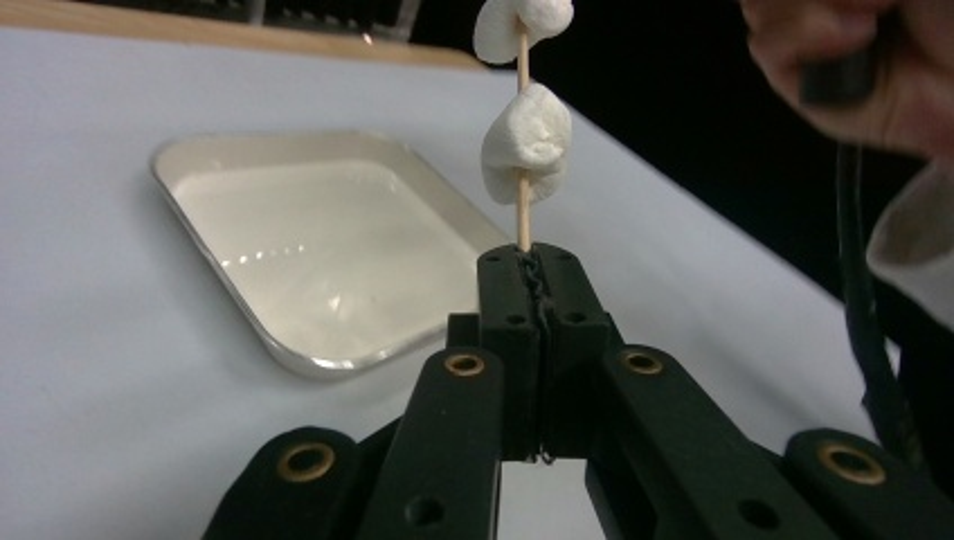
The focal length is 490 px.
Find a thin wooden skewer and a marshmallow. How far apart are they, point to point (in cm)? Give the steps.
Thin wooden skewer: pixel (520, 28), depth ≈ 15.3 cm
Marshmallow: pixel (527, 133), depth ≈ 13.9 cm
Gap across the image ≈ 3.7 cm
Depth gap = 15.3 - 13.9 = 1.4 cm
Straight-line distance = √(gap across the image² + depth gap²) = √(3.7² + 1.4²) = 4.0 cm
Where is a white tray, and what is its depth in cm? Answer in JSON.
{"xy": [338, 237], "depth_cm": 25.1}
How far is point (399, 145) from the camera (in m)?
0.314
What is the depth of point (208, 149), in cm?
24.1
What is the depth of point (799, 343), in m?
0.377
